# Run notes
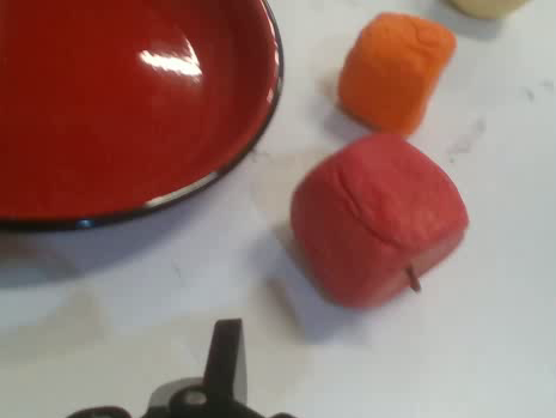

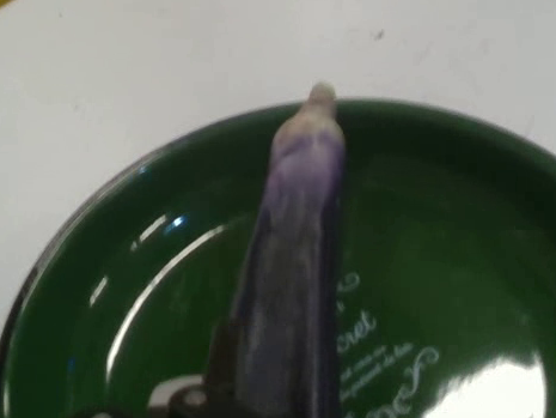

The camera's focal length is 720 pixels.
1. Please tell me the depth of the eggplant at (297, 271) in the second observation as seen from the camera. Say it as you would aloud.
two hundred forty-four millimetres
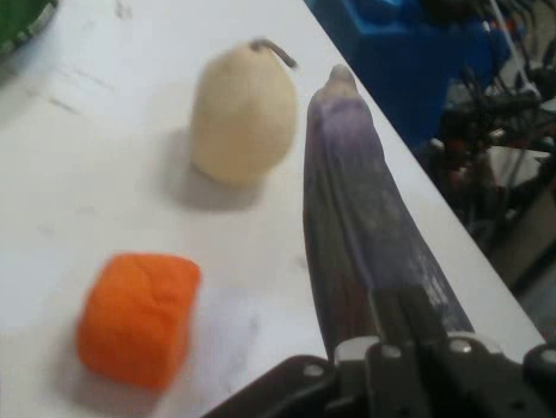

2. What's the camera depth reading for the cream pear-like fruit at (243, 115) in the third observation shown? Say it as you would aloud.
three hundred ninety-seven millimetres
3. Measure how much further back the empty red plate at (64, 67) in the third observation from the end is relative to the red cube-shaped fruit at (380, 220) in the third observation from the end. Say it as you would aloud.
seventy millimetres
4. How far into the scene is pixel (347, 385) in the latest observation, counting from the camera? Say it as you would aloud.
one hundred thirty-nine millimetres
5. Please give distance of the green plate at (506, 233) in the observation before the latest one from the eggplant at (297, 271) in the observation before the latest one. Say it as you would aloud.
ninety millimetres
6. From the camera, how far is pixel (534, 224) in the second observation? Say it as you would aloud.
two hundred seventy-five millimetres
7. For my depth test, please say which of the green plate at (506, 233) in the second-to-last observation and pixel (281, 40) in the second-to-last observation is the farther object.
pixel (281, 40) in the second-to-last observation
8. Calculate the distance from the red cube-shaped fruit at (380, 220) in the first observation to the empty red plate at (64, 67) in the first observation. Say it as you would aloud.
one hundred eighty-two millimetres
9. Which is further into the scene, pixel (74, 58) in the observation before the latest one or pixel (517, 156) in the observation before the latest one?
pixel (74, 58) in the observation before the latest one
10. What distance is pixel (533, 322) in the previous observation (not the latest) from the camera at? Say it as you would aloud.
two hundred fifty-nine millimetres
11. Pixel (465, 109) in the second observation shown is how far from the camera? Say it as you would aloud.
three hundred forty-six millimetres
